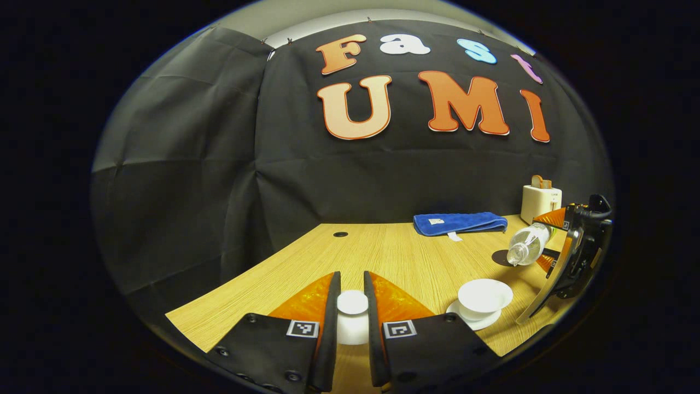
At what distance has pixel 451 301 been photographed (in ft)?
0.71

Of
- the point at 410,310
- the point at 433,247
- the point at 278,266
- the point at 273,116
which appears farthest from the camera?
the point at 273,116

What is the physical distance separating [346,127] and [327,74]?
1.118 feet

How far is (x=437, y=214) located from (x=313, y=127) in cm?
68.1

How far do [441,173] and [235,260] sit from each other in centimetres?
86.8

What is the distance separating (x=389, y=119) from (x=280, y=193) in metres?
0.59

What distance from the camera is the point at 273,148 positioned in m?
0.68

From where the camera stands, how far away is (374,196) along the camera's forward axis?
2.399ft

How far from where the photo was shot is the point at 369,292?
11.0 cm

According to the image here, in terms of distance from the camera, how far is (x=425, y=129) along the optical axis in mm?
590

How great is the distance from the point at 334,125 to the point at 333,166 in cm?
20.1

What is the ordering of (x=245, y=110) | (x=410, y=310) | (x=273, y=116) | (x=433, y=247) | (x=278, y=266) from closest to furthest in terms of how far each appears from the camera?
1. (x=410, y=310)
2. (x=278, y=266)
3. (x=433, y=247)
4. (x=245, y=110)
5. (x=273, y=116)

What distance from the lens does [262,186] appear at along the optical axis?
69.6cm

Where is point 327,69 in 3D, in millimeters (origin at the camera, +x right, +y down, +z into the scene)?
(-109, -699, 603)

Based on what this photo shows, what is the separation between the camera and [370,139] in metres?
0.67

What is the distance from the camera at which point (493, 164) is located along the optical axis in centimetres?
52.4

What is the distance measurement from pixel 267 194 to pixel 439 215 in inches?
29.30

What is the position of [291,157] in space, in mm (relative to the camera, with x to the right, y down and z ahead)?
(-260, -210, 718)

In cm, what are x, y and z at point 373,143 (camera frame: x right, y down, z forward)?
(9.1, -25.6, 67.0)

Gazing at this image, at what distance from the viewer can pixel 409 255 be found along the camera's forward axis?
44.1 cm

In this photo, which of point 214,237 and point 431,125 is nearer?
point 214,237

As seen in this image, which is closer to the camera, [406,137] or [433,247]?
[433,247]
